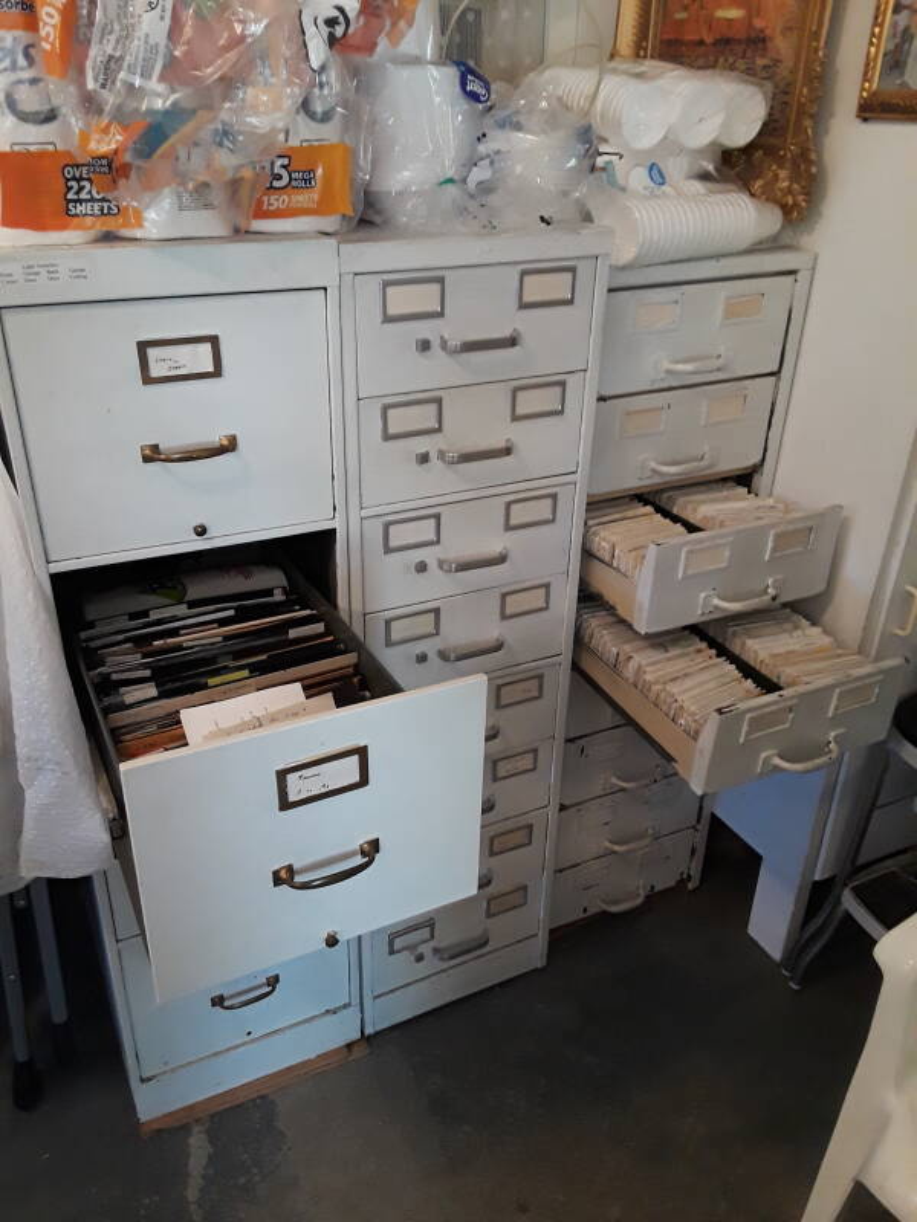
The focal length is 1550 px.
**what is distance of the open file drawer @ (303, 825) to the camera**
4.8 ft

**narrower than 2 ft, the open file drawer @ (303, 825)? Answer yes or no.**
Yes

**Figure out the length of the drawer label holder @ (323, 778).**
0.3 ft

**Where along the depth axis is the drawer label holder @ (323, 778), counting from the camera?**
4.7 ft

